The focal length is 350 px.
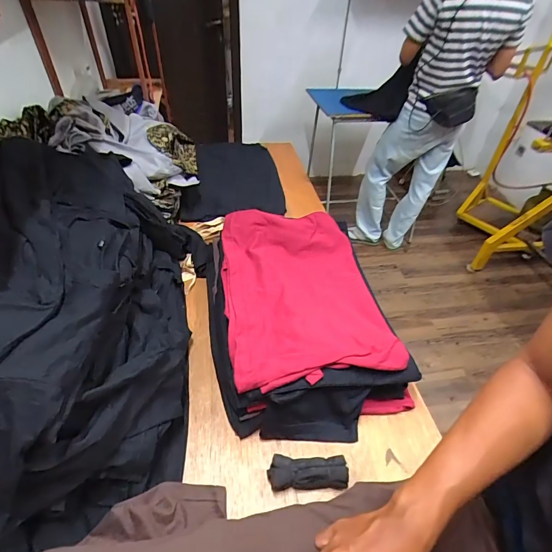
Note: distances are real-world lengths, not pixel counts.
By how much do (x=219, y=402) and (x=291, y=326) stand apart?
0.652ft

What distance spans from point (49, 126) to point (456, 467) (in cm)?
117.0

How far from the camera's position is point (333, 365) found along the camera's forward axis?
0.615m

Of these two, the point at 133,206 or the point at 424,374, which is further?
the point at 424,374

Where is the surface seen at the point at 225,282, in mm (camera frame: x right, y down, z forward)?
(-112, 14, 787)

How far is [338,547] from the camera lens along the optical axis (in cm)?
39.6

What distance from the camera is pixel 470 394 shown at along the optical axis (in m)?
1.597

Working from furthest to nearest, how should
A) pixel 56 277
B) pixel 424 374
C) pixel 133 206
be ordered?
1. pixel 424 374
2. pixel 133 206
3. pixel 56 277

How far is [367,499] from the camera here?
1.662ft

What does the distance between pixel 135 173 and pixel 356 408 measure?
2.465 ft

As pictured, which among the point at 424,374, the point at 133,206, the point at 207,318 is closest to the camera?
the point at 133,206

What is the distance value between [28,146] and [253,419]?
64.3 centimetres

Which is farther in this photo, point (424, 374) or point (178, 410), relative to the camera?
point (424, 374)

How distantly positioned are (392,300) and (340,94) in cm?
136.5

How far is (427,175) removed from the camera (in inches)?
80.84

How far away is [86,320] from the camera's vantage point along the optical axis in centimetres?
46.5

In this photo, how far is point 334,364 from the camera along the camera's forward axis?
0.615 meters

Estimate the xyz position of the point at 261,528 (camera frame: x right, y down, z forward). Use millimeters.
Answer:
(-19, 335, 471)

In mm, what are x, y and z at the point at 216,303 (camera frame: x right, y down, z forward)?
(-138, 63, 824)

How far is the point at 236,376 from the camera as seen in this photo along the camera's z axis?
1.991ft

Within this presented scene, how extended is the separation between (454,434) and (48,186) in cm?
73.6

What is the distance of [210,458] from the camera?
0.607 metres

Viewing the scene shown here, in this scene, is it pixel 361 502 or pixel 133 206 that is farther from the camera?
pixel 133 206
